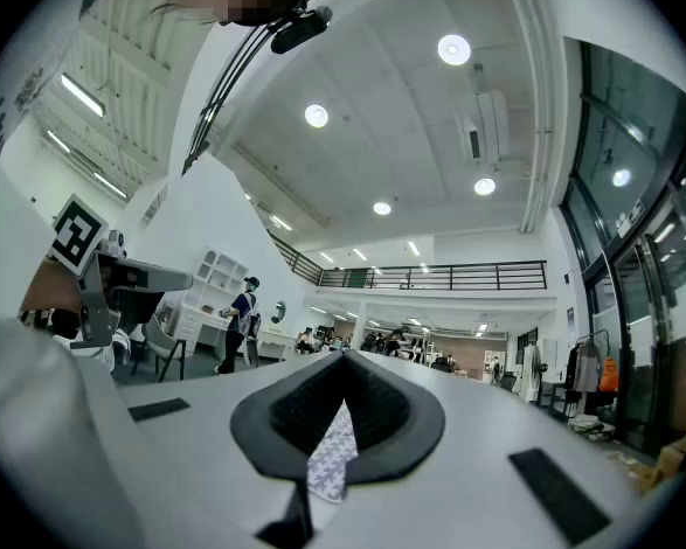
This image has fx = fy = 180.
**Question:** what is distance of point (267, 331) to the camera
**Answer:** 155.1 in

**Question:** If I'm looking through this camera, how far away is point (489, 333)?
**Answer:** 175.2 in

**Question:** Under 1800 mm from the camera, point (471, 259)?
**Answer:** no

